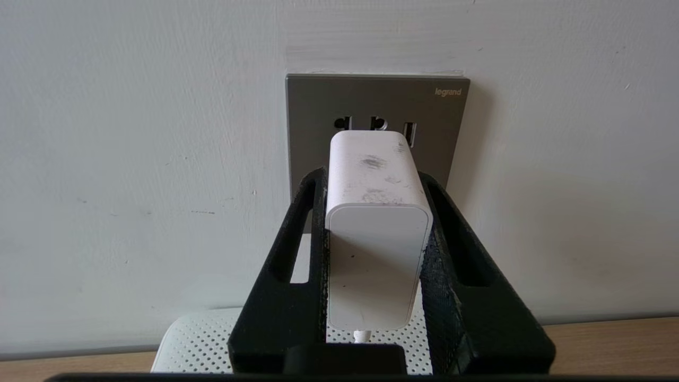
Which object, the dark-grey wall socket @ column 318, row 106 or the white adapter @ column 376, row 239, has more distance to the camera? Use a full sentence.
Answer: For the dark-grey wall socket @ column 318, row 106 versus the white adapter @ column 376, row 239, the deeper object is the dark-grey wall socket.
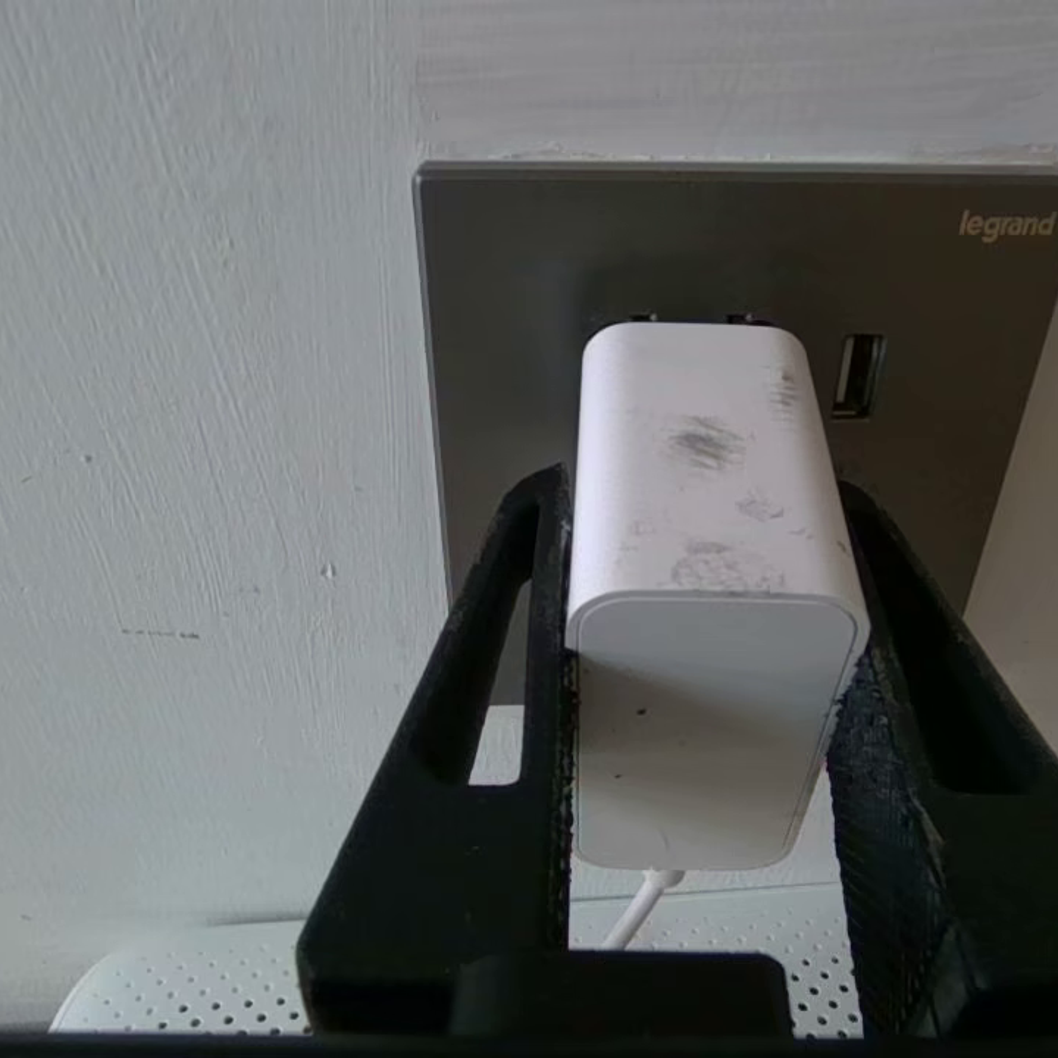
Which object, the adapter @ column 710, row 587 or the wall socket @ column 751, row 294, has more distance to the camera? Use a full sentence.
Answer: For the adapter @ column 710, row 587 versus the wall socket @ column 751, row 294, the deeper object is the wall socket.
